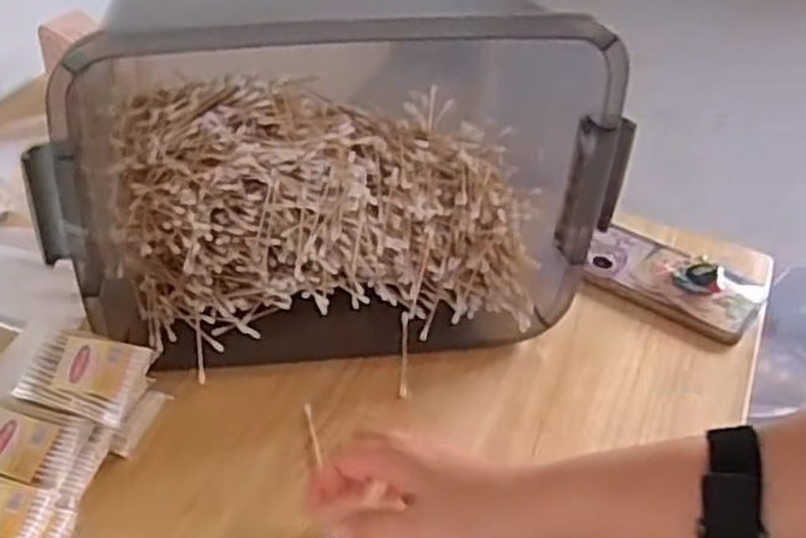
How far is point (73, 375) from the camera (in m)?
0.527
